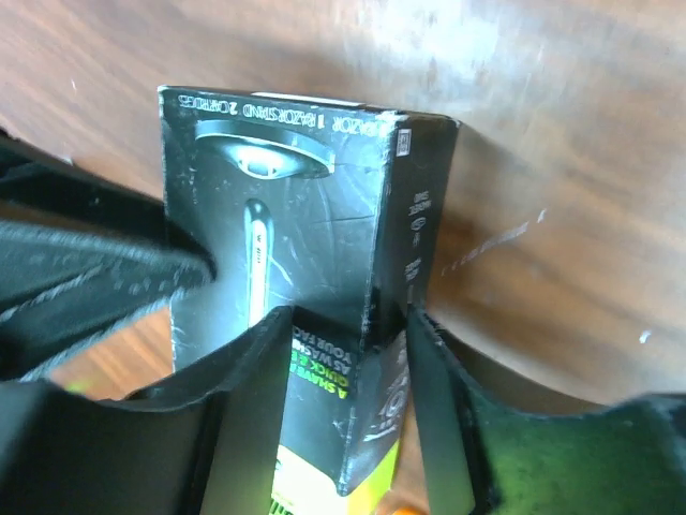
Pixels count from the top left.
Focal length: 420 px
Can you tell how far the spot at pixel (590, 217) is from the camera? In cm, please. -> 13.8 centimeters
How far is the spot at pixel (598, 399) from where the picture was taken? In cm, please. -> 15.1 centimeters
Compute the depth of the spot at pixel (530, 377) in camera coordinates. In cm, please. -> 16.2 centimeters
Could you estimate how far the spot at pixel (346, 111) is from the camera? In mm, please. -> 112 millimeters
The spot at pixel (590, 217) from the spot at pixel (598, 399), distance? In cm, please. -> 6.7 centimeters
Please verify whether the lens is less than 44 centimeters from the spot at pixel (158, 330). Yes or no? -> Yes
